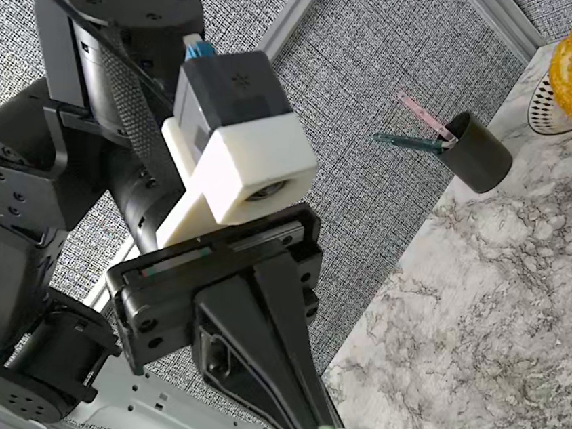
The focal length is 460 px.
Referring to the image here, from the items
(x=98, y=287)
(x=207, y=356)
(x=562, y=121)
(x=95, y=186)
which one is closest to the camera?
(x=207, y=356)

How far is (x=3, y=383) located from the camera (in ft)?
1.410

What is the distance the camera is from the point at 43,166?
0.284 meters

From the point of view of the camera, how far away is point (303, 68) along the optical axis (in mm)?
833

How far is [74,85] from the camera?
9.48 inches

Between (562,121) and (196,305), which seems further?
(562,121)

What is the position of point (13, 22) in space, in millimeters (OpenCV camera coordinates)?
(-391, -260, 761)

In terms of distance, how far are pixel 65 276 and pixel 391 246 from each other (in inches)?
22.66

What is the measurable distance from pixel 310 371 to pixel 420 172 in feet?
2.493

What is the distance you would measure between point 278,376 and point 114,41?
0.156 metres

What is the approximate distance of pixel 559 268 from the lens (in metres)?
0.482

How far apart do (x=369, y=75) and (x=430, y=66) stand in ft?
0.418

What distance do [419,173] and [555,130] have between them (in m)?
0.313

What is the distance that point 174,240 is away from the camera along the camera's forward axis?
21.0 centimetres

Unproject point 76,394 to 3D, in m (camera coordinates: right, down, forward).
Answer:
(-0.189, 0.157, 0.446)

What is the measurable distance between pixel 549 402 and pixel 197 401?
370 millimetres

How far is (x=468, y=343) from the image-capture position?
1.790 ft

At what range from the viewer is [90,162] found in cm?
28.0

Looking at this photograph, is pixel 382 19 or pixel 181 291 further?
pixel 382 19

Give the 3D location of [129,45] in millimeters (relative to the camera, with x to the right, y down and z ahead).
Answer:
(-70, -72, 230)

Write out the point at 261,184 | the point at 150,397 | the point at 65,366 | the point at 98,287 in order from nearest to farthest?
the point at 261,184 < the point at 65,366 < the point at 150,397 < the point at 98,287

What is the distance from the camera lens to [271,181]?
0.473 feet
